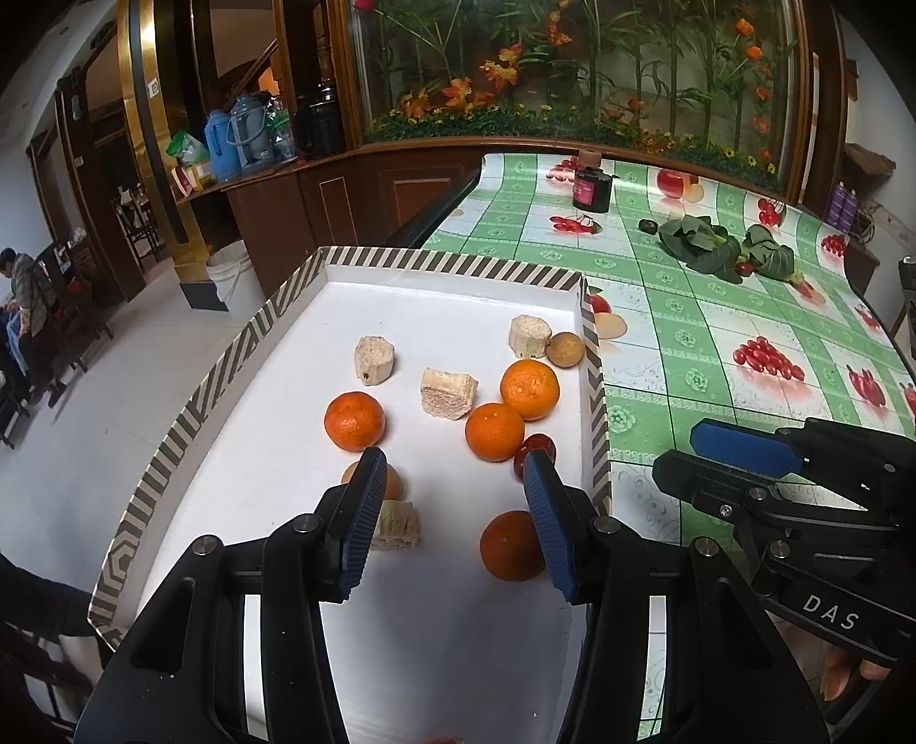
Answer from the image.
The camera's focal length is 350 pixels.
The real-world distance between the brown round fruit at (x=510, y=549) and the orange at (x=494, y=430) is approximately 6.2 cm.
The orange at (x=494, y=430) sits 17.2 cm from the camera.
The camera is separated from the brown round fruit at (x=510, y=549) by 12.7 cm.
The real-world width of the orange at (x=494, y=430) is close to 3.0 cm.
